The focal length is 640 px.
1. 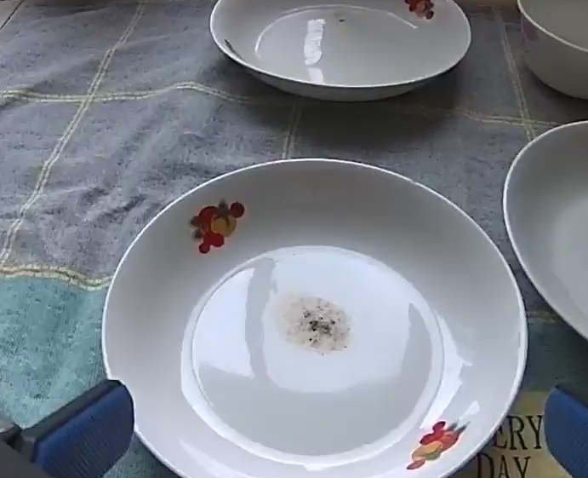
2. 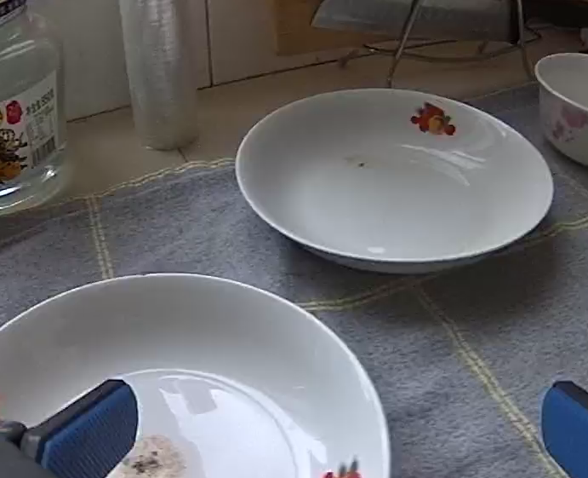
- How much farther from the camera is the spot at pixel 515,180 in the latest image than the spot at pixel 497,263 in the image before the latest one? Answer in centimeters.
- 8.2 centimeters
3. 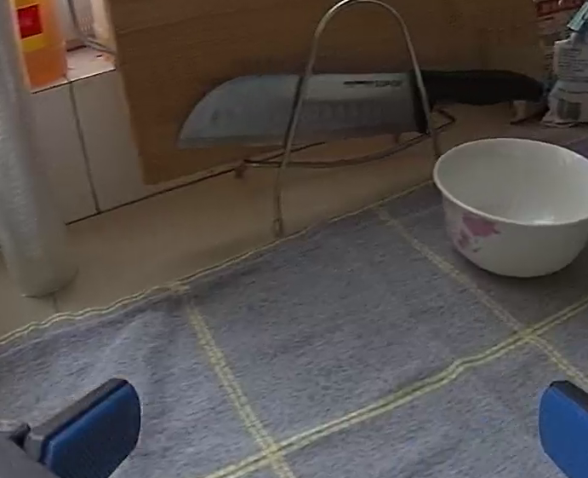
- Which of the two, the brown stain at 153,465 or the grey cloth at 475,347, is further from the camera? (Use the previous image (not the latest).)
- The grey cloth
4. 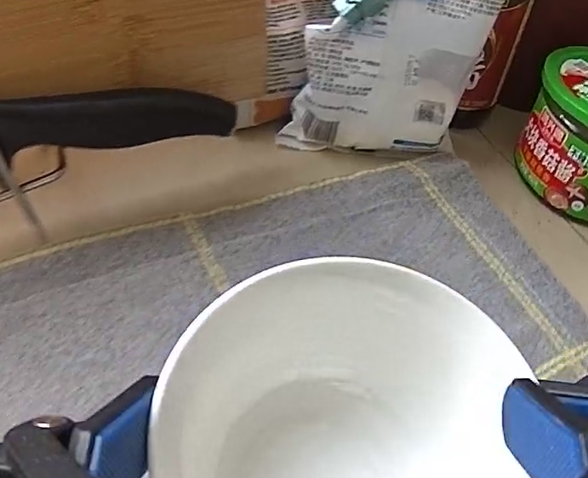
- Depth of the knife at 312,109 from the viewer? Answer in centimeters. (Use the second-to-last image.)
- 42.4 centimeters
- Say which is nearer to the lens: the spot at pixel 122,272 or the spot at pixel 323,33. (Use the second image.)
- The spot at pixel 122,272
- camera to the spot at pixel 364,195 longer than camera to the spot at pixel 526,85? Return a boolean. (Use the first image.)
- False
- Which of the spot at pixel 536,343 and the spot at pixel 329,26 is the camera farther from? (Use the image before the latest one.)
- The spot at pixel 329,26
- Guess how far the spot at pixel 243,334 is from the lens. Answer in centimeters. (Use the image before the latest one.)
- 35.1 centimeters
